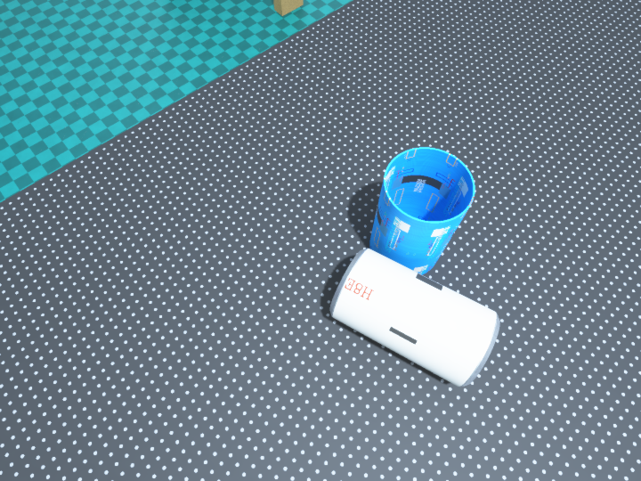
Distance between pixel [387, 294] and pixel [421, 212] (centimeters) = 12.2
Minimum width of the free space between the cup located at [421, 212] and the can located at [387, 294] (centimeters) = 0.5
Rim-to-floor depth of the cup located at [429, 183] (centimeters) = 10.4
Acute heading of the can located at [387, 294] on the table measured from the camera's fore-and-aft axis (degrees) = 61
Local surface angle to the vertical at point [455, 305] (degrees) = 68
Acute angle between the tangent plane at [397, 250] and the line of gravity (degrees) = 0
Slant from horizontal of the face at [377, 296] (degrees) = 20
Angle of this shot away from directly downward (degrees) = 27
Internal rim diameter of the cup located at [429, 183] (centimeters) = 6.6
